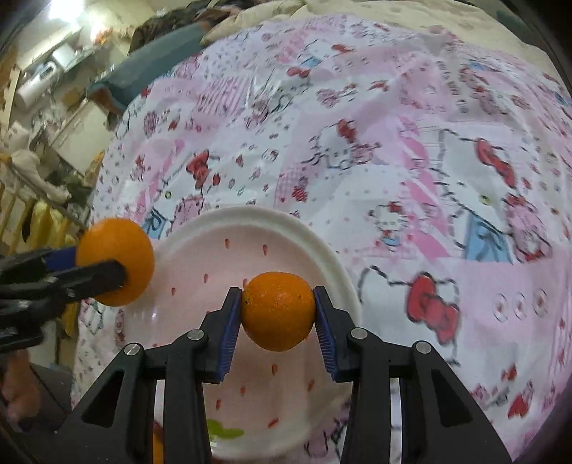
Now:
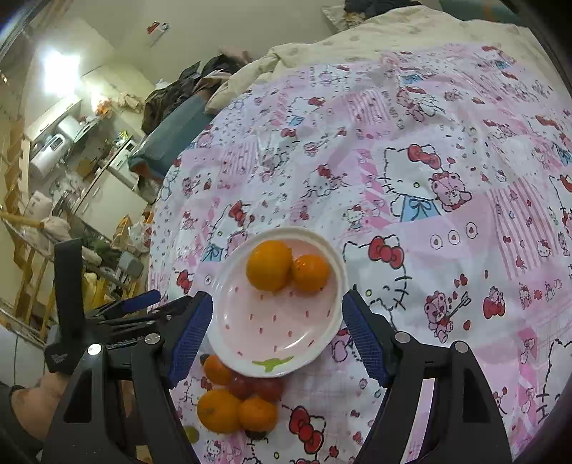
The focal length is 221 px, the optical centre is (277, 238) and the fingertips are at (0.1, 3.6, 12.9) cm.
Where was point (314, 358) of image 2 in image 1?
[282, 452]
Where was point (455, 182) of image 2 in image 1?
[534, 219]
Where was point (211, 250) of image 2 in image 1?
[151, 218]
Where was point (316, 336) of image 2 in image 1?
[284, 415]
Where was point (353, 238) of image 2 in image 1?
[381, 262]
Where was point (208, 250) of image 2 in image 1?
[148, 217]
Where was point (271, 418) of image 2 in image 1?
out of view
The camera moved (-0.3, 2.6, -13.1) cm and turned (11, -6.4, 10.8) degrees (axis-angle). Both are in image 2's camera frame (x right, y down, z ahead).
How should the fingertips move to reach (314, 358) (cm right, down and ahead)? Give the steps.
In image 1: (282, 452)
Lens distortion: too large to triangulate
Estimated depth: about 18.8 cm
Right of the camera: about 3.6 cm
Down from the camera: about 11.6 cm
Offset = (right, down, depth) - fingertips = (3.6, 11.6, 18.8) - (0.1, 3.6, 12.9) = (3.5, 8.0, 5.9) cm
Between the fingers? no
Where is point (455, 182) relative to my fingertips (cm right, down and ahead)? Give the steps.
In image 1: (534, 219)
Lens distortion: too large to triangulate
Estimated depth: about 19.4 cm
Right of the camera: about 21.4 cm
Down from the camera: about -6.7 cm
Offset = (right, down, depth) - fingertips = (21.4, -6.7, 19.4) - (0.1, 3.6, 12.9) = (21.3, -10.3, 6.5) cm
Between the fingers? no
